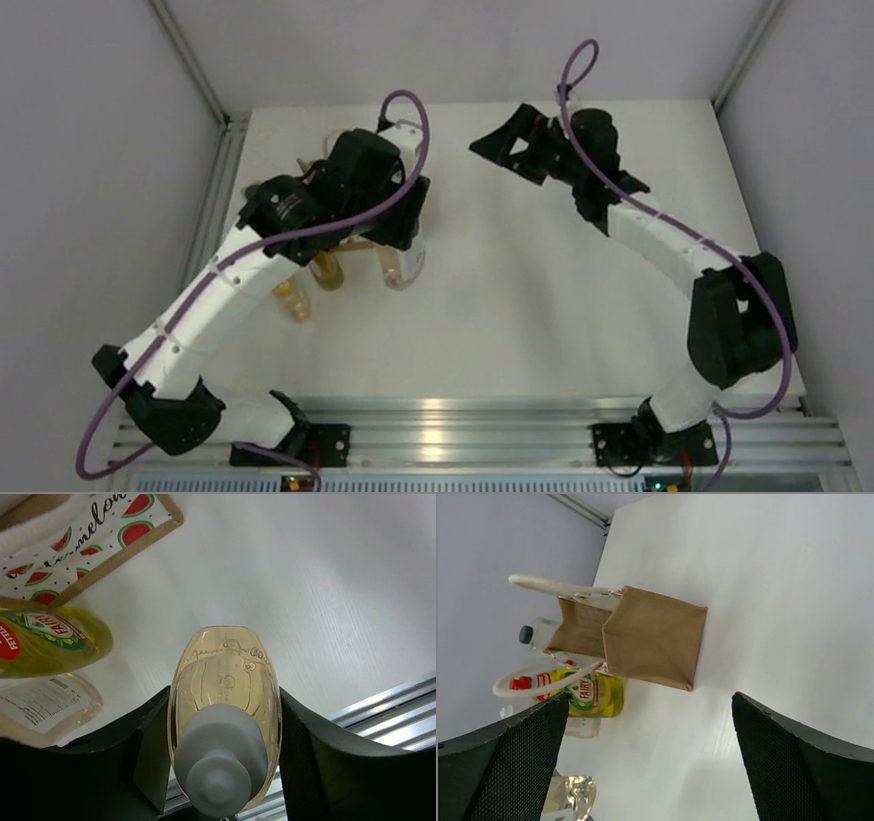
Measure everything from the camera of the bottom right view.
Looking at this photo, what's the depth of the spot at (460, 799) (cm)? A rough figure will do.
7 cm from the camera.
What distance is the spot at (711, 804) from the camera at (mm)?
It's 359 mm away.
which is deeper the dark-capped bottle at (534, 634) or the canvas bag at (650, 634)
It would be the dark-capped bottle.
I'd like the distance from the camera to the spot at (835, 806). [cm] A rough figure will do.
It's about 6 cm away.
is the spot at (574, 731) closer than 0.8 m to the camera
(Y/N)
Y.
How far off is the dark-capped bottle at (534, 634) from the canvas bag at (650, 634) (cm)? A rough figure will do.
Just about 26 cm.
